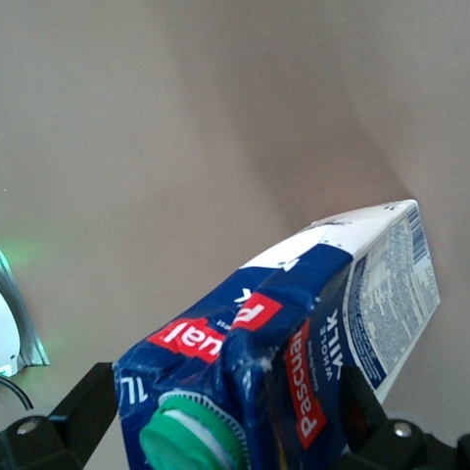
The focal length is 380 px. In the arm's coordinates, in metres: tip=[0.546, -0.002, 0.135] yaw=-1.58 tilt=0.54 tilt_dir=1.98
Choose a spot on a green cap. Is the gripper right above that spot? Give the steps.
Green cap: pixel (186, 436)
Where the gripper would land: (326, 268)
Error right in the image ≈ 0.027 m (measured parallel to the ground, though from here the point appears left of the landing spot)
Error up in the image ≈ 0.035 m (measured parallel to the ground, though from here the point appears below the landing spot)
Image right, in the arm's axes = (cos(yaw), sin(yaw)) = (cos(-1.58), sin(-1.58)) = (-0.009, -1.000)
Image up, in the arm's axes = (-sin(yaw), cos(yaw)) = (1.000, -0.009)
Move = error right · image right + error up · image up = 0.027 · (-0.009, -1.000) + 0.035 · (1.000, -0.009) = (0.035, -0.027) m
Goal = tip + move = (0.546, -0.002) + (0.035, -0.027) = (0.581, -0.029) m
Length of the move = √(0.035² + (-0.027)²) = 0.044 m
Lined up (within 0.02 m)? 0.044 ≥ 0.02, so no
